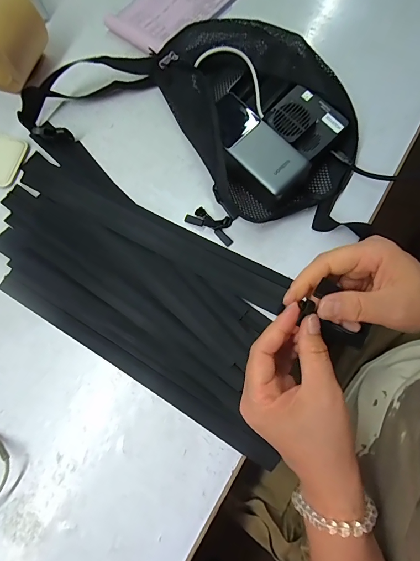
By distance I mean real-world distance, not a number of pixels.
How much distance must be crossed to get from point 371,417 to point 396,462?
0.06 m

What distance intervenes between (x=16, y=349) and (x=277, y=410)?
0.29 m

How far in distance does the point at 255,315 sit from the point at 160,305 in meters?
0.10

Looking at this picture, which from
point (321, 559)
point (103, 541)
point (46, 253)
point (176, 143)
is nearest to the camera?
point (321, 559)

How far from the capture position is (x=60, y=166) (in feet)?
1.35

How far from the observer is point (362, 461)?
320mm

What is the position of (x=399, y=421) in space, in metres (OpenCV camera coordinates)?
(0.170, 0.127, 0.299)

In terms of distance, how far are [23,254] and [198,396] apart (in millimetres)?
252

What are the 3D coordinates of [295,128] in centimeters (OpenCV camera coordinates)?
(9.3, -16.5, 36.0)

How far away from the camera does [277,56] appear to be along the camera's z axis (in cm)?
40.1

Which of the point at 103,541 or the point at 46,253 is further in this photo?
the point at 46,253

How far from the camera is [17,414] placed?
1.125 feet

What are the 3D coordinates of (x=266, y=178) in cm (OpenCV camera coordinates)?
(5.9, -10.7, 34.8)

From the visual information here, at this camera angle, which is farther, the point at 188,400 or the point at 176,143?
the point at 176,143

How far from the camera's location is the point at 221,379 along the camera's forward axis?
1.089ft

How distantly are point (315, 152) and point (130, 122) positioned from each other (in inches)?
9.28

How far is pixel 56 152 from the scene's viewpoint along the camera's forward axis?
1.366 ft

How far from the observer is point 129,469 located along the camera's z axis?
325 mm

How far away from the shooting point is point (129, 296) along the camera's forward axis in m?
0.36

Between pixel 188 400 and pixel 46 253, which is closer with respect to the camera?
pixel 188 400

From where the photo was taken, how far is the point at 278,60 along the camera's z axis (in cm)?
39.6

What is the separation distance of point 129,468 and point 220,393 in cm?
11.5

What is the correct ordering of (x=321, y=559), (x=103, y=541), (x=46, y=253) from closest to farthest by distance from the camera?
(x=321, y=559) → (x=103, y=541) → (x=46, y=253)
